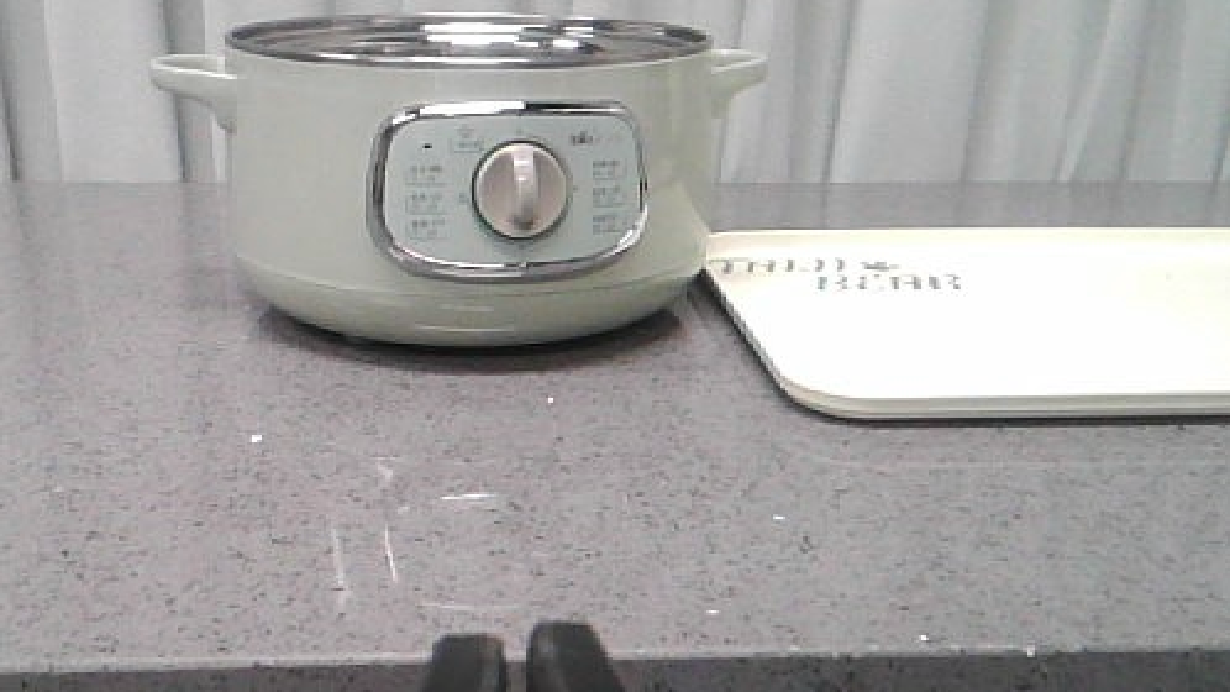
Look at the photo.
If this photo were cropped to just its left half, would most of the cream-white tray at (875, 320) survive the crop? no
Hit the cream-white tray at (875, 320) sideways toward the nearest side edge of the frame. Which way is that, left or right? right
